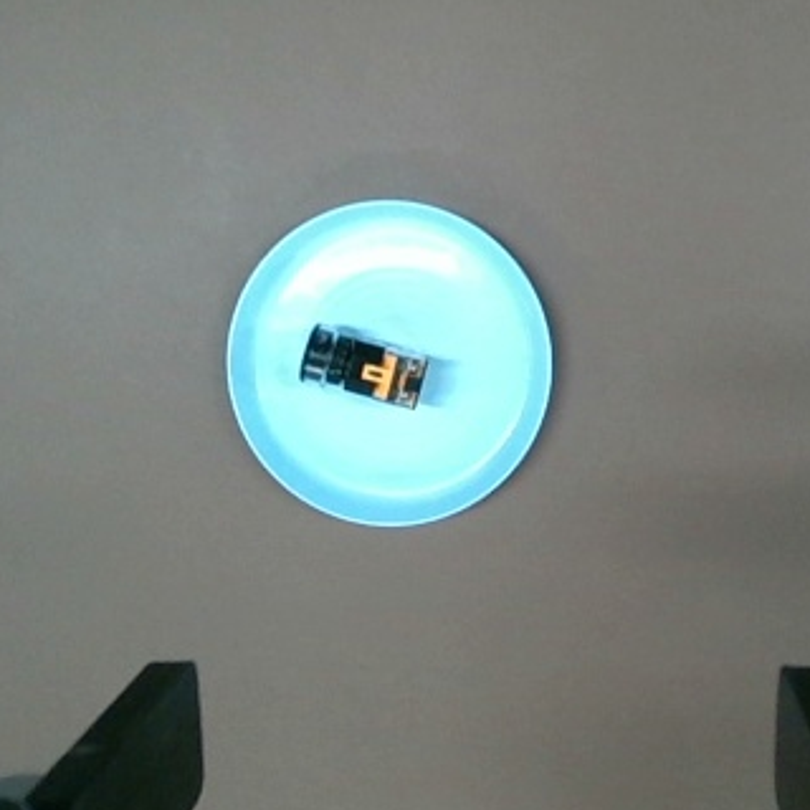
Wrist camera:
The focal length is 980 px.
How far left/right, up/down and in/out from the fingertips is the blue plate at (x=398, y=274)? Reply in plain English.
7.7 centimetres to the left, 7.0 centimetres up and 40.8 centimetres forward, gripper frame.
